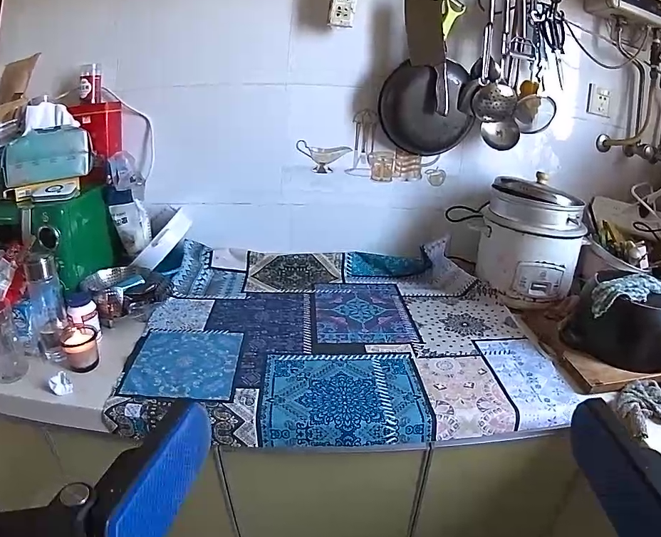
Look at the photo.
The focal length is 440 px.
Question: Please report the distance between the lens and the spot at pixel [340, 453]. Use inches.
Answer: 25.0

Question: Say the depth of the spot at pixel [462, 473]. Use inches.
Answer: 26.1

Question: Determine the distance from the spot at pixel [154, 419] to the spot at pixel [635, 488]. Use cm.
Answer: 62.6

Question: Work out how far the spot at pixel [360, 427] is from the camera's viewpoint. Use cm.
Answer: 58.6

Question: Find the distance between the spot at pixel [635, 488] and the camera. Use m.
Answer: 0.066

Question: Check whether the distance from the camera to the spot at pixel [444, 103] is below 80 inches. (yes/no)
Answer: Yes

